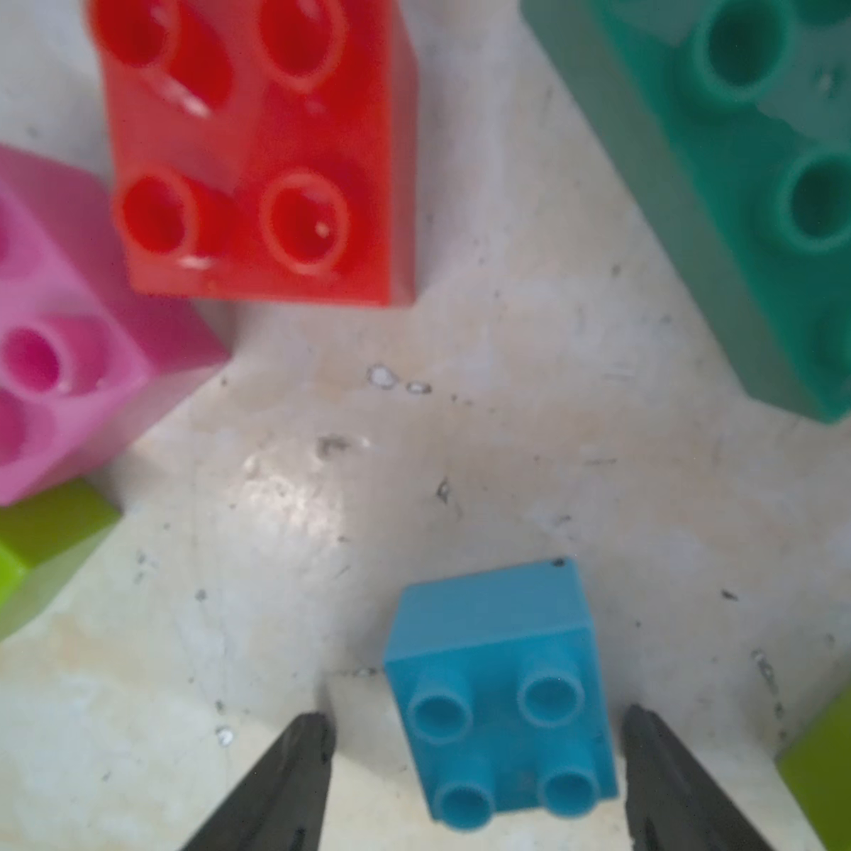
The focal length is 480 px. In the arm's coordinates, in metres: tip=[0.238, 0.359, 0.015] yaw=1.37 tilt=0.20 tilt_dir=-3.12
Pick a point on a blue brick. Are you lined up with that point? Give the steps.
Blue brick: at (491, 651)
Spot straight below the gripper: (483, 724)
Offset right in the image ≈ 0.001 m
Offset up in the image ≈ 0.029 m
Image right, in the arm's axes = (cos(yaw), sin(yaw)) = (cos(1.37), sin(1.37)) = (0.199, 0.980)
Image up, in the arm's axes = (-sin(yaw), cos(yaw)) = (-0.980, 0.199)
Move = offset right × image right + offset up × image up = 0.001 × (0.199, 0.980) + 0.029 × (-0.980, 0.199) = (-0.028, 0.007) m
New position = tip + move = (0.238, 0.359) + (-0.028, 0.007) = (0.210, 0.366) m
Length of the move = √((-0.028)² + 0.007²) = 0.029 m
Lined up (within 0.02 m)? 0.029 ≥ 0.02, so no
